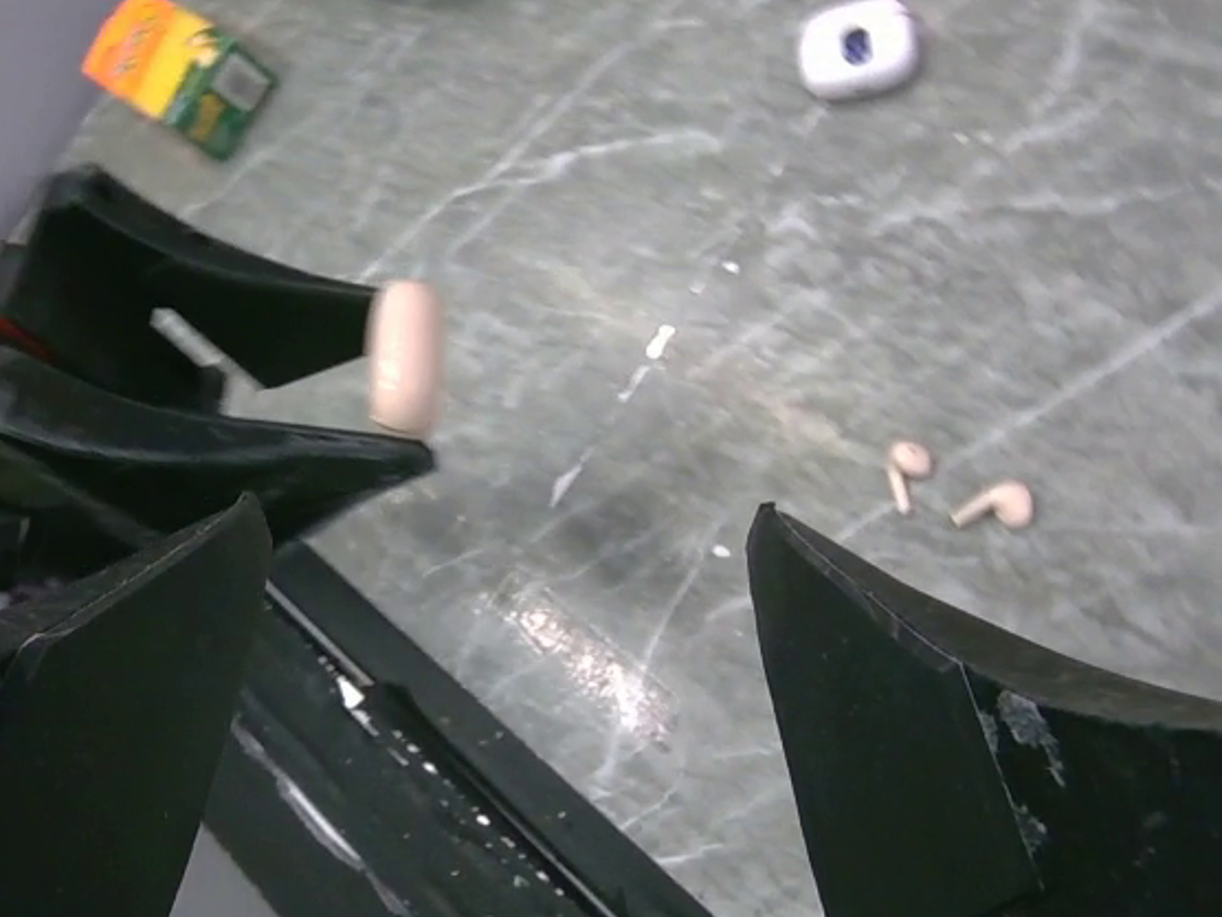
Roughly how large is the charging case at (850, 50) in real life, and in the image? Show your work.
True span ~ 5.5 cm
Opposite edges: (798, 61), (916, 37)
Apparent span = sqrt((916 - 798)**2 + (61 - 37)**2) = 120 px
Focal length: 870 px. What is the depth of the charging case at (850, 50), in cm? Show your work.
Depth = focal length * true span / apparent span = 870 * 5.5 / 120 = 39.9 cm
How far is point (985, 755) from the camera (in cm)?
7.0
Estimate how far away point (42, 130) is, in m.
0.684
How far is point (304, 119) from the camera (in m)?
0.575
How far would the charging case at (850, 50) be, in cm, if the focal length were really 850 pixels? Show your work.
Depth = focal length * true span / apparent span = 850 * 5.5 / 120 = 39.0 cm
